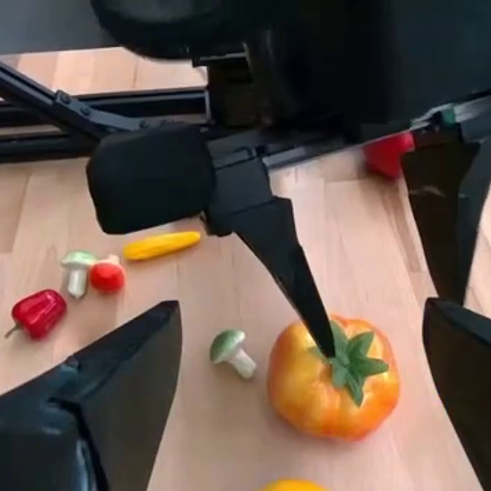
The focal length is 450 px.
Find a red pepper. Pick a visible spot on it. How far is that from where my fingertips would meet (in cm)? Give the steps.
Where the fingertips would meet: pixel (297, 326), depth: about 10.9 cm
Red pepper: pixel (39, 311), depth: about 32.0 cm
Ahead = object depth - fingertip depth = 32.0 - 10.9 = 21.1 cm
Right of the fingertips: about -16.5 cm
Down from the fingertips: about 2.5 cm
Distance = sqrt(ahead^2 + right^2 + down^2) = sqrt(21.1^2 + (-16.5)^2 + 2.5^2) = 26.9 cm
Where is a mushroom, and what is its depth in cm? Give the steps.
Position in the image: (232, 351)
Edges: (214, 341), (252, 358)
Apparent span = sqrt((252 - 214)^2 + (358 - 341)^2) = 42 px
Real span: about 2.9 cm
Distance from the camera = focal length * real span / apparent span = 450 * 2.9 / 42 = 31.1 cm
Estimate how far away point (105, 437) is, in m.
0.068
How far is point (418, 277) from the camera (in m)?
0.368
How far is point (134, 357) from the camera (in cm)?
7.7
